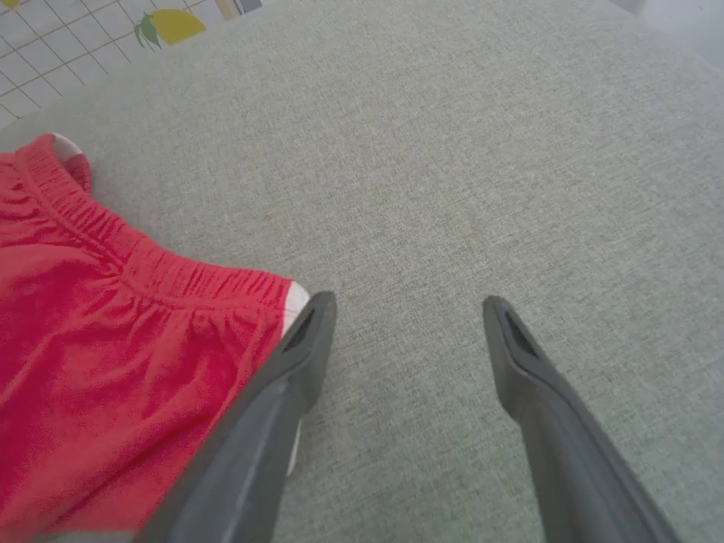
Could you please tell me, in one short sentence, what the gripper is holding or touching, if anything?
The gripper's fingers are open with nothing held between them, though one finger overlaps the edge of the red fabric in view.

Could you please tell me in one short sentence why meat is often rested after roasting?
Resting lets the juices settle back through the meat, so less runs out when it is cut.

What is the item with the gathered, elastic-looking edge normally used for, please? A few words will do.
Wearing as clothing.

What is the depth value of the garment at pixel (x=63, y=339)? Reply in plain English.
Relative to the camera, the garment at pixel (x=63, y=339) sits at a depth of 15.8cm.

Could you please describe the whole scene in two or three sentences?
A pair of dark gripper fingers points over a wide, plain grey-green surface. On the left lies a red fabric item with white trim and a gathered, elastic-looking edge. In the top-left corner there is a white area with grid lines and a yellow and green print.

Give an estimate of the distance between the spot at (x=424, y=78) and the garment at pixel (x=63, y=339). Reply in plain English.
The estimated distance from the garment at pixel (x=63, y=339) to the spot at (x=424, y=78) is 20.6cm.

